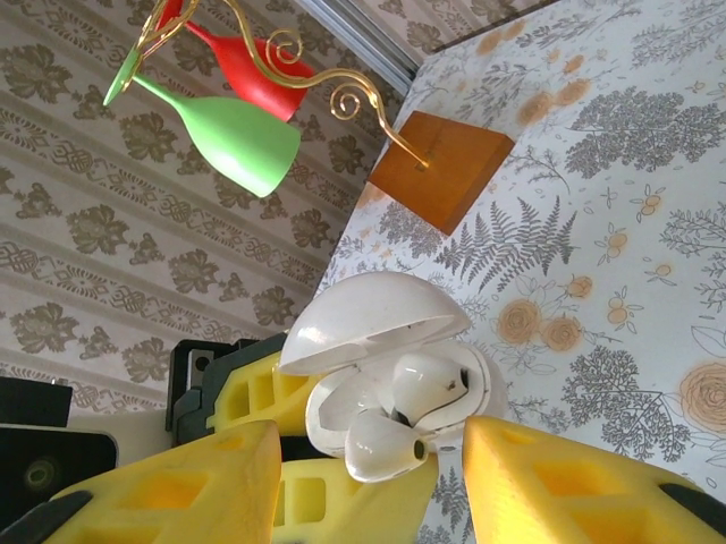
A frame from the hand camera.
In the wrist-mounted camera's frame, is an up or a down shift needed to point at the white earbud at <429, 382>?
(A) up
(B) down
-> A
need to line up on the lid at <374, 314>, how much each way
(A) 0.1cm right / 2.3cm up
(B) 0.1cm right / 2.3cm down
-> A
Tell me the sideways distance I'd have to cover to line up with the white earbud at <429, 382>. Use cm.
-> 1.2cm right
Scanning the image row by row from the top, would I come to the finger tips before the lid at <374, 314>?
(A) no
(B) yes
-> A
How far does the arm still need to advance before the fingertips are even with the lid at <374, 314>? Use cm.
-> 1.2cm
